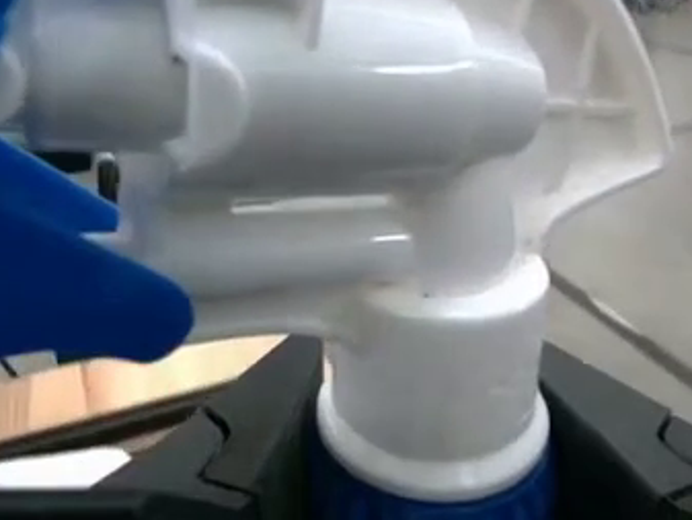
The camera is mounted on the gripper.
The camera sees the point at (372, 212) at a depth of 2.6 in.
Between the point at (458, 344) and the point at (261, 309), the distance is 0.8 in.
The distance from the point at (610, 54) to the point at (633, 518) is 2.0 in.
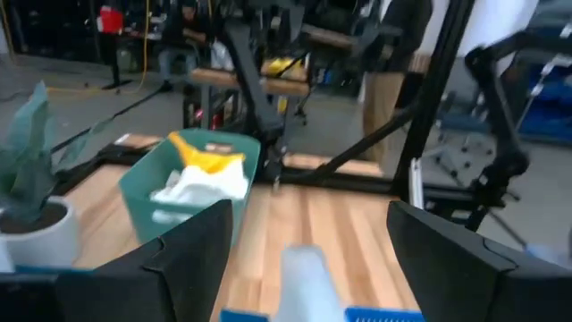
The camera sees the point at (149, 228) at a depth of 16.5 in.
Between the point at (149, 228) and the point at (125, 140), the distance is 19.8 in.
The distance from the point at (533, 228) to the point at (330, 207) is 101.6 in.
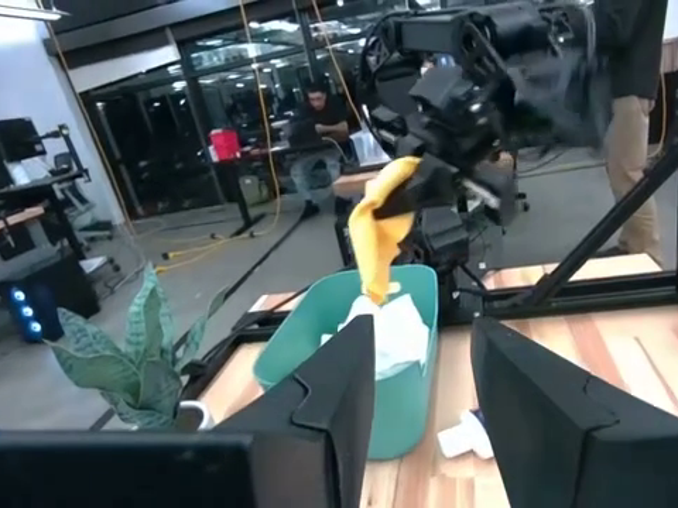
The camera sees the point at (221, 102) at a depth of 193.5 in.
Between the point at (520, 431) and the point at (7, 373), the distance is 143.5 in.
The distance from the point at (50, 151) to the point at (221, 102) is 63.9 in.
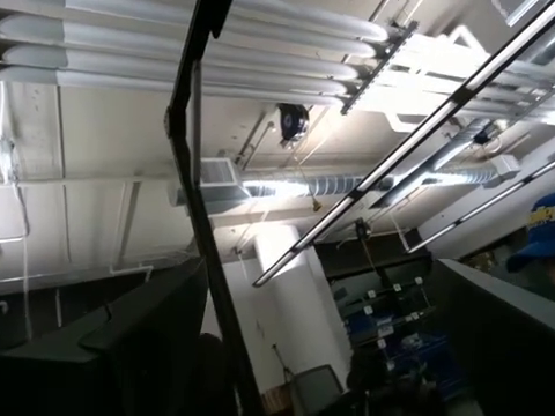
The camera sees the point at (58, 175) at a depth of 111.9 in.
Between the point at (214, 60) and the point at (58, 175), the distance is 65.6 in.
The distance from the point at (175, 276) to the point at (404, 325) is 201.3 in.
